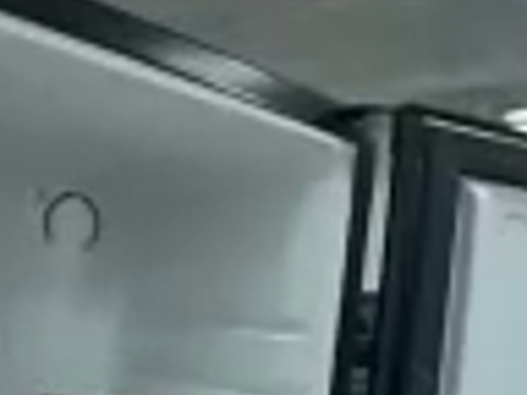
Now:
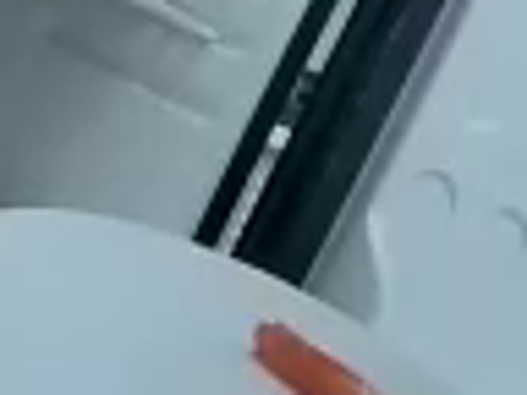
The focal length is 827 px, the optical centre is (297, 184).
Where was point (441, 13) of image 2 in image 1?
[440, 378]
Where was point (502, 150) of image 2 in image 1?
out of view
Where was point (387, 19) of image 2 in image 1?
out of view
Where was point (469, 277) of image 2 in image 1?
out of view
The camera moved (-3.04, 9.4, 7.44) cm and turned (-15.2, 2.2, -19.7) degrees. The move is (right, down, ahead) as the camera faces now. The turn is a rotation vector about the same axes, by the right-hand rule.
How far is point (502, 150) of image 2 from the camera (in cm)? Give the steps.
In image 1: out of view, so can't triangulate
Estimated depth ~ 45.1 cm
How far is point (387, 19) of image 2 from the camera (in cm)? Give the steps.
In image 1: out of view, so can't triangulate
Estimated depth ~ 40.2 cm
